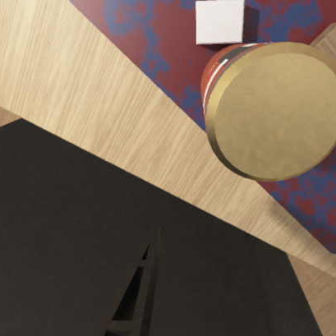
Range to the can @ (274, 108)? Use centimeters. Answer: Somewhere near 10.9 centimetres.
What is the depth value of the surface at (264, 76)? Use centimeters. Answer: Maybe 10.4 centimetres.
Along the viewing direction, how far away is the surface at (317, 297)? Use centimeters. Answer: It's 130.2 centimetres away.
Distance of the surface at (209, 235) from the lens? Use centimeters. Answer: 83.5 centimetres.
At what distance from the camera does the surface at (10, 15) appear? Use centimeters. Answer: 21.7 centimetres or so.
